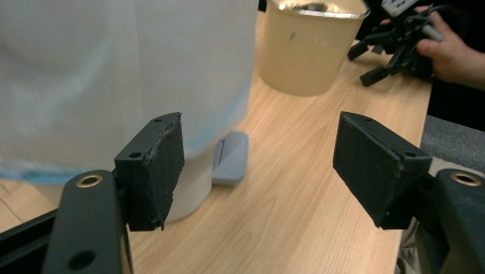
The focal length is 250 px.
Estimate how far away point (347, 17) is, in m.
0.31
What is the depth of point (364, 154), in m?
0.09
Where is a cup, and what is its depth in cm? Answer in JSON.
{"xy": [310, 27], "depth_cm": 32.2}
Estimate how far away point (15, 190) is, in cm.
25.7
